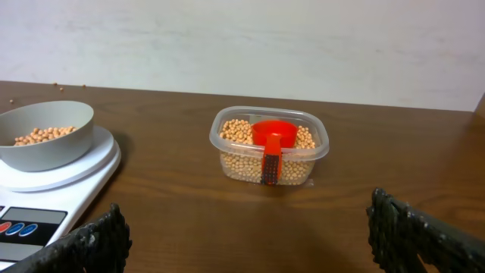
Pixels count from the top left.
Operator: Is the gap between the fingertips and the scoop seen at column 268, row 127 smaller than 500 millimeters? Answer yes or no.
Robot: yes
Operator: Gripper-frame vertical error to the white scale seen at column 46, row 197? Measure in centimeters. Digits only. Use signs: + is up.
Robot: -11.2
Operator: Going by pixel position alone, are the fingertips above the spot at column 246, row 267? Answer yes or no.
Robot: yes
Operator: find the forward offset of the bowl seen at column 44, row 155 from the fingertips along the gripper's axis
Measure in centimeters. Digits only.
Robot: 17.0
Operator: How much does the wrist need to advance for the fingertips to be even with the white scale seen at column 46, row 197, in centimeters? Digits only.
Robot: 15.3
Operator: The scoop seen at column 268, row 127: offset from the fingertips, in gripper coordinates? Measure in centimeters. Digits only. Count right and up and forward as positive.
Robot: 4.0, -7.0, 26.3
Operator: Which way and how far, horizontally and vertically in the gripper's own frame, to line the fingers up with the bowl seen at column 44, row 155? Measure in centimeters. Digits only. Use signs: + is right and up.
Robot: -22.5, -6.6
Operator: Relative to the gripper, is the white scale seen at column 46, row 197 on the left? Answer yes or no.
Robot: yes
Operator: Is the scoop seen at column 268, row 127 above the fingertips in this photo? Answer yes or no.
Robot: yes
